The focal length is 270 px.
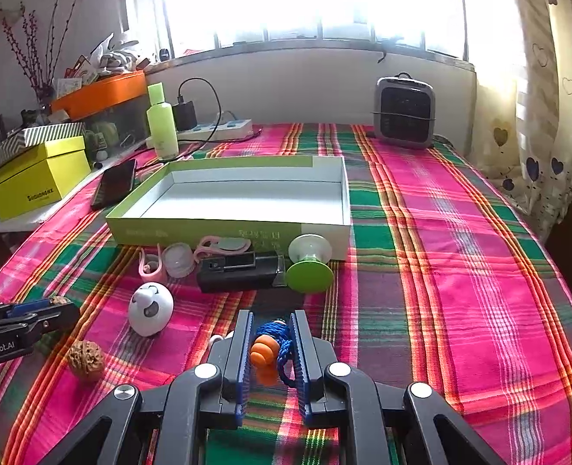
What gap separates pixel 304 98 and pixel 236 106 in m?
0.186

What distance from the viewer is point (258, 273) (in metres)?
0.187

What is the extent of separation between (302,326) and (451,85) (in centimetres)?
76.6

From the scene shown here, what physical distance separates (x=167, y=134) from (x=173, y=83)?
328 mm

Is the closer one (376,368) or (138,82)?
(376,368)

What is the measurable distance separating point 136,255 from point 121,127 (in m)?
0.550

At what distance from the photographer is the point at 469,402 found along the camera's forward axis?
0.107 meters

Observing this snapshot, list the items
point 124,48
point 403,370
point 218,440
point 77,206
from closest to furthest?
point 218,440 < point 403,370 < point 77,206 < point 124,48

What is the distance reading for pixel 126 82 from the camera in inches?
20.48

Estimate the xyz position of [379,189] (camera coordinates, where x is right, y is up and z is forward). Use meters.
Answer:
(0.116, 0.055, 0.318)

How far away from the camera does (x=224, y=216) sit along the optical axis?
0.280 meters

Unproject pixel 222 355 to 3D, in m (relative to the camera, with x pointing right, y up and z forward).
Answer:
(-0.022, -0.043, 0.084)

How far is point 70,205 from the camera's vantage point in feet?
1.205

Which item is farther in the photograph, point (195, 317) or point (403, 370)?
point (195, 317)

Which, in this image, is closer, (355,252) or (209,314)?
(209,314)

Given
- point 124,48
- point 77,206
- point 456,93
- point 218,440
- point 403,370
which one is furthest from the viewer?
point 456,93

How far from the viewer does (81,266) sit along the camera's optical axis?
22.9 cm

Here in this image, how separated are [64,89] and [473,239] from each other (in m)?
0.895

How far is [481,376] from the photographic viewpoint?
4.70 inches

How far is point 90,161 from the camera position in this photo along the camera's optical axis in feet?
1.777

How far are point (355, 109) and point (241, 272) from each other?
0.608 metres

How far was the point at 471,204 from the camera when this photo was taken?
0.286 meters

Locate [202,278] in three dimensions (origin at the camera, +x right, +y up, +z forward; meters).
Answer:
(-0.061, -0.033, 0.187)
